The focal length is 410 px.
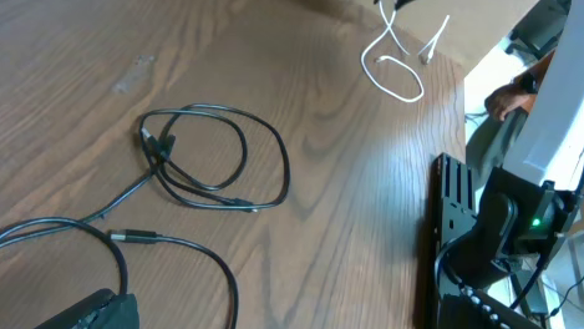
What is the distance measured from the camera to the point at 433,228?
54.0cm

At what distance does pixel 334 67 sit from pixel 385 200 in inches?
10.10

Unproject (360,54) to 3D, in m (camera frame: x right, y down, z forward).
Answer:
(0.126, -0.202, 0.746)

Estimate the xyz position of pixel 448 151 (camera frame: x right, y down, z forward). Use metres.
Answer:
(0.262, -0.022, 0.675)

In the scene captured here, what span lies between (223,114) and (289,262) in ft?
0.678

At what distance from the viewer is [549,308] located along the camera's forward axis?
5.872 ft

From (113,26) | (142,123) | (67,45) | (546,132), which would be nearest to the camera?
(546,132)

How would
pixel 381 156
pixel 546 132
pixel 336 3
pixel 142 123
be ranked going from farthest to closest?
pixel 336 3 > pixel 381 156 > pixel 142 123 > pixel 546 132

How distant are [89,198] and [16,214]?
2.30 inches

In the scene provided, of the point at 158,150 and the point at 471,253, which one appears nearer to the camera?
the point at 158,150

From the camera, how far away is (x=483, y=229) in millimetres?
435

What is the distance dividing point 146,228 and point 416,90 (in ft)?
1.829

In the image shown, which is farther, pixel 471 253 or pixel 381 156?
pixel 381 156

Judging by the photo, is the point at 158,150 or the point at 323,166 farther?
the point at 323,166

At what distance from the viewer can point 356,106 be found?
64.2 centimetres

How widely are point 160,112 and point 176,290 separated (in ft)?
0.695

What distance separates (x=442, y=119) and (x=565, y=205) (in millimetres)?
344

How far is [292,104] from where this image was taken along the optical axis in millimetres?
583

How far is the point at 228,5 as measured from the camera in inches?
26.10

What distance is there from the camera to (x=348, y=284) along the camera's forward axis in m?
0.441

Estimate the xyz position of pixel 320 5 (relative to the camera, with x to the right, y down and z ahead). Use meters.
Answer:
(0.056, -0.310, 0.792)

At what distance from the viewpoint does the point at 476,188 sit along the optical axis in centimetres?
64.5

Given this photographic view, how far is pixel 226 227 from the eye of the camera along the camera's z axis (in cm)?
42.2
